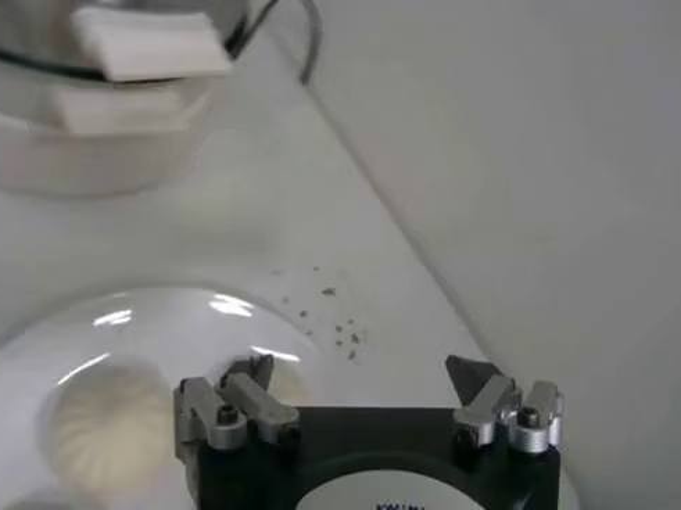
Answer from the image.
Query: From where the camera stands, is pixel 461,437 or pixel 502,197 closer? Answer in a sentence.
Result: Comparing pixel 461,437 with pixel 502,197, the nearer to the camera is pixel 461,437.
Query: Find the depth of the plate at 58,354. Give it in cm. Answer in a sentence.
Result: Relative to the camera, the plate at 58,354 sits at a depth of 32.0 centimeters.
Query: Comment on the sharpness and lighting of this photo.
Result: The photo is rather soft and blurry, with dull, greyish lighting and some bright reflections on the glossy surfaces.
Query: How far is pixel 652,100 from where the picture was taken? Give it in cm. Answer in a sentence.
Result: The distance from the camera to pixel 652,100 is 35.8 centimeters.
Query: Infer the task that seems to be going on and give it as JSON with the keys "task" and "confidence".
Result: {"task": "moving buns between a plate and a steamer-like glass pot", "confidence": "medium"}
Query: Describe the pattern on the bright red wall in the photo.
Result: The wall isn't bright red; it's a plain pale grey or white.
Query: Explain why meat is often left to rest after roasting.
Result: Resting lets the juices settle back through the meat, so less is lost when it's carved.
